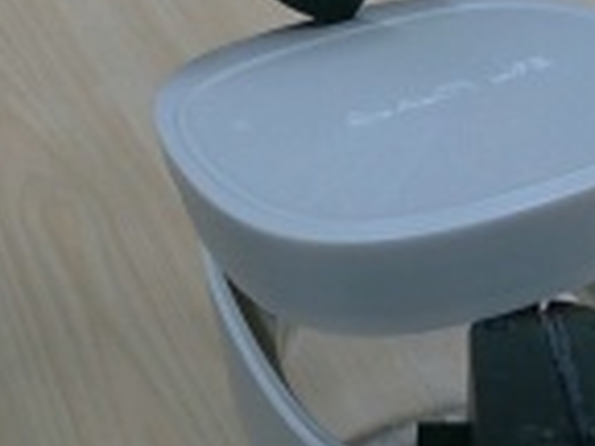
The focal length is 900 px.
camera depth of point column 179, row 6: 379 mm.
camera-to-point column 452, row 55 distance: 152 mm.
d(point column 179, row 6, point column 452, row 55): 244 mm.
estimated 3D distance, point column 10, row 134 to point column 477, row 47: 216 mm.
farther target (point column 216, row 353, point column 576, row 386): Point column 216, row 353.
